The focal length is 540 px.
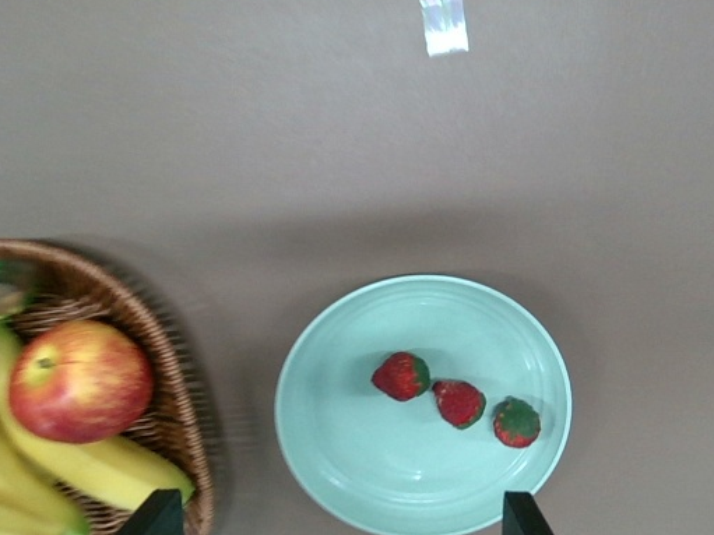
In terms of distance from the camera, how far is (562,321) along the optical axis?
360 mm

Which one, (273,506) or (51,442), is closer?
(51,442)

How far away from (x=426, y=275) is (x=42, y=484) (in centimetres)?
28.8

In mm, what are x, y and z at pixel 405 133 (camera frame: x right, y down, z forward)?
(30, -82, 338)

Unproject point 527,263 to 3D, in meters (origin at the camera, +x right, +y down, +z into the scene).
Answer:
(0.112, -0.003, 0.352)

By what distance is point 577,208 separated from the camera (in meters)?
0.342

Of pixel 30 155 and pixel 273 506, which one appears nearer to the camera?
pixel 30 155

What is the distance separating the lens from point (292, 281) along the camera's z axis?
1.195 feet

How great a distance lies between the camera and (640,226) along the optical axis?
1.123 feet

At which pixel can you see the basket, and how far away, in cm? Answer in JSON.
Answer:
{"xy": [172, 377], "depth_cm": 34.7}

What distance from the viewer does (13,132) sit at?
35.2cm

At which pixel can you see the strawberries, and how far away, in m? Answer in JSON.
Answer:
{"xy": [459, 401], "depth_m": 0.345}

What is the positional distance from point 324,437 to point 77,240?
21.4 cm

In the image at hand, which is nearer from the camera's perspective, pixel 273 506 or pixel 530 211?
pixel 530 211

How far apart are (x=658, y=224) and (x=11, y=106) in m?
0.415

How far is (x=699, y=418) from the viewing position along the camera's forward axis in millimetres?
371

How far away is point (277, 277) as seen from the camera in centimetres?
36.4

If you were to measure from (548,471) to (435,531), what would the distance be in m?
0.094

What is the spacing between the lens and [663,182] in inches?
13.18

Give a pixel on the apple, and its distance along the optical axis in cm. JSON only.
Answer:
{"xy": [83, 380], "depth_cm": 31.0}

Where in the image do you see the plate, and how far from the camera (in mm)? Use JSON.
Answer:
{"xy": [348, 461], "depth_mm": 386}
